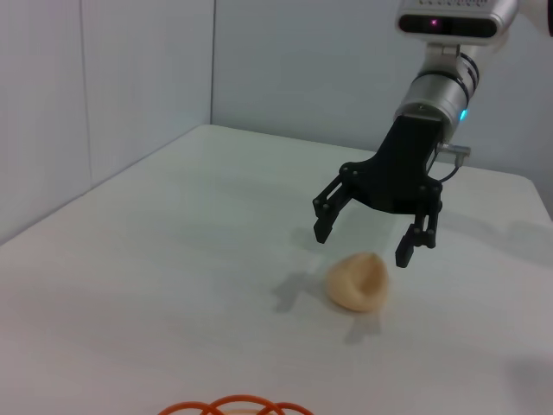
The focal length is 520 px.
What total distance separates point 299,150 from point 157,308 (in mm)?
485

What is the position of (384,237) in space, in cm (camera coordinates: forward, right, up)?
(62.7, 13.5, -3.3)

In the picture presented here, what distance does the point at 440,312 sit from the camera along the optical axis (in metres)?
0.50

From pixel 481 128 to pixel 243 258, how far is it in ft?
1.68

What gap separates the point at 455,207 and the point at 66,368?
0.54m

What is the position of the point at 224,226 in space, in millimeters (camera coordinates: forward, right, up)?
(609, -54, -20)

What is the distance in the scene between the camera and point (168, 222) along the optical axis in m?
0.61

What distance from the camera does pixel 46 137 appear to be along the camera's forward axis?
55.8 cm

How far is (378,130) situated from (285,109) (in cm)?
16.5

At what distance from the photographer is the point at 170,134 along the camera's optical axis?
2.705 ft

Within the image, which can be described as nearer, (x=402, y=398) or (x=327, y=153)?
(x=402, y=398)

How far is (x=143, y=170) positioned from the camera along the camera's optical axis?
73.6 cm

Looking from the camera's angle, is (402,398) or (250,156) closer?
(402,398)

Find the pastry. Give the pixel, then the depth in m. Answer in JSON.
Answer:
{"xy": [356, 280], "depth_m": 0.482}

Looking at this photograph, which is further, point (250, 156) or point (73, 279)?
point (250, 156)

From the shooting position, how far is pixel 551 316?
1.690 feet

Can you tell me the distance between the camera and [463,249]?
2.037ft

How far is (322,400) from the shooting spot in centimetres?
38.9
